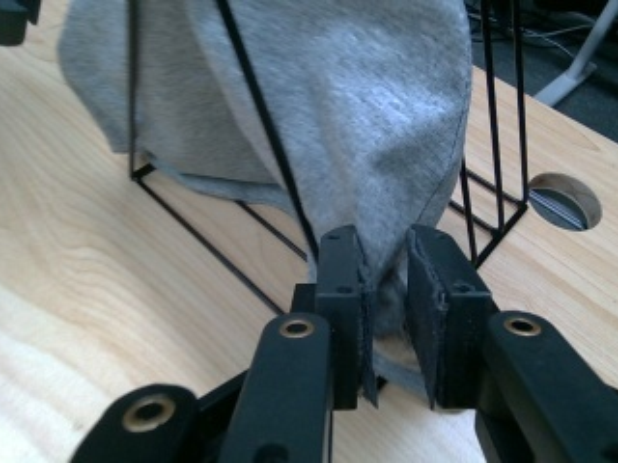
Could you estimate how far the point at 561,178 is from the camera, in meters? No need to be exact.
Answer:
0.28 m
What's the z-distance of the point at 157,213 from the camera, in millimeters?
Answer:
253 mm
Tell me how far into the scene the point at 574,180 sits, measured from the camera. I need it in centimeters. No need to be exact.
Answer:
28 cm
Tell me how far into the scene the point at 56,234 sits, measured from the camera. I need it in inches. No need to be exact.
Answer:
10 in
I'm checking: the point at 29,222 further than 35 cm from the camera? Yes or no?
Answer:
no
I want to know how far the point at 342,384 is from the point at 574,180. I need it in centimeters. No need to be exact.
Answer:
27 cm
